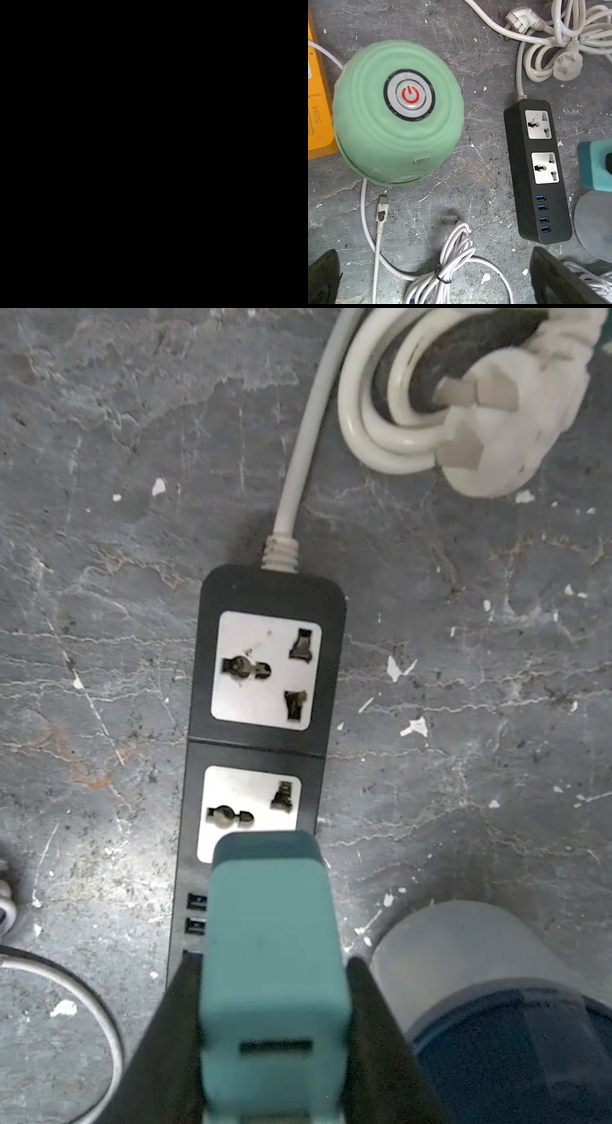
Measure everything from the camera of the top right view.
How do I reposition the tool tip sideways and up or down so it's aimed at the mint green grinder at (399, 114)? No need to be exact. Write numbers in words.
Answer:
left: two centimetres; up: six centimetres
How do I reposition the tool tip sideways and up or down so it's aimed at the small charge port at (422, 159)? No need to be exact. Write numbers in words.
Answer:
left: one centimetre; up: four centimetres
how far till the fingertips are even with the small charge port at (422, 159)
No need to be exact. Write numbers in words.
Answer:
three centimetres
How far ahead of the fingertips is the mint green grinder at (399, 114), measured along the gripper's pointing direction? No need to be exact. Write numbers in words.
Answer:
four centimetres
